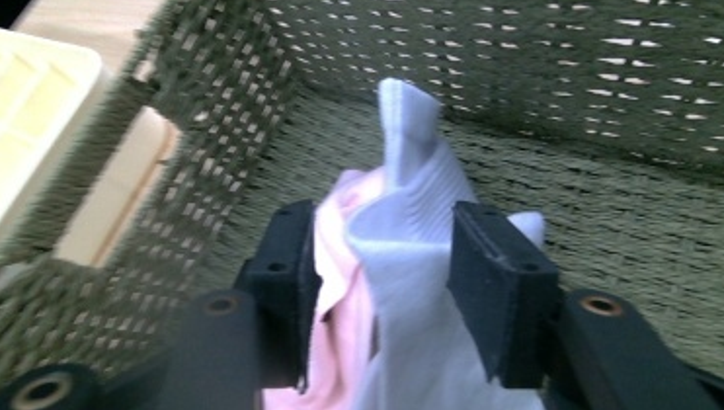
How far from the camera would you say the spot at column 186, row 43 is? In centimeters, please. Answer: It's about 20.4 cm away.
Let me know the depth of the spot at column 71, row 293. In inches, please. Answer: It's 7.4 in away.
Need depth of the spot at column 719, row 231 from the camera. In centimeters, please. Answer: Roughly 19.3 cm.
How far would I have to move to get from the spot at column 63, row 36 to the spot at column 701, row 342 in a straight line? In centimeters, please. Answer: Somewhere around 57.5 cm.
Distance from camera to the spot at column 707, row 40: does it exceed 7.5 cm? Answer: yes
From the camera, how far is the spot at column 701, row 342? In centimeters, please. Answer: Close to 18.0 cm.
